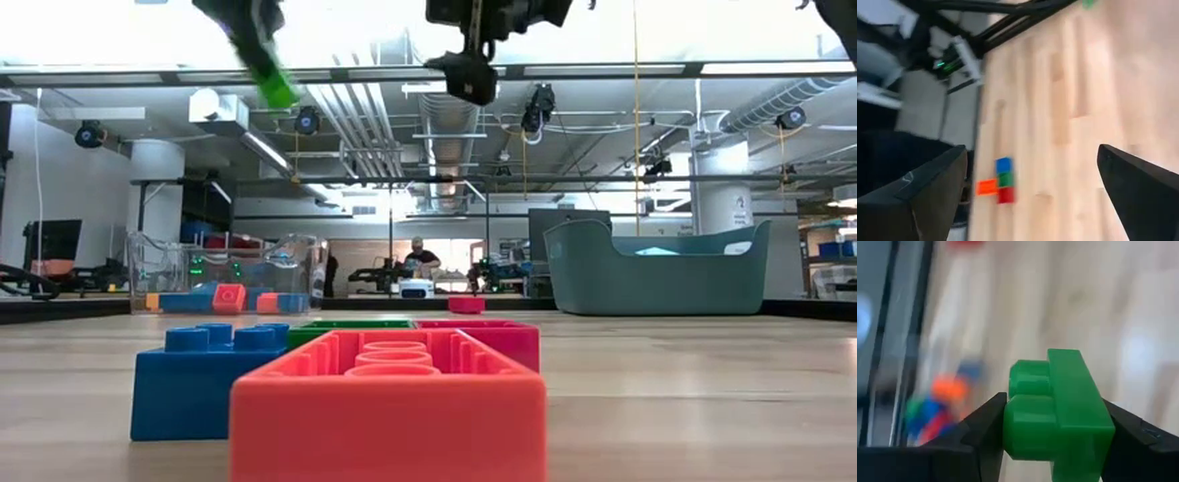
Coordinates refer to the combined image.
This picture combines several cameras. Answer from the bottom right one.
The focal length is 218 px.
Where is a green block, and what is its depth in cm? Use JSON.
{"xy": [1058, 411], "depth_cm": 7.5}
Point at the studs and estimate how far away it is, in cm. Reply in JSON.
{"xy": [1028, 377], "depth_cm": 9.7}
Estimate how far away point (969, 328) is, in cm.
39.3
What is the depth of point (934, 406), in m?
0.376
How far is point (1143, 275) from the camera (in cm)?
31.8
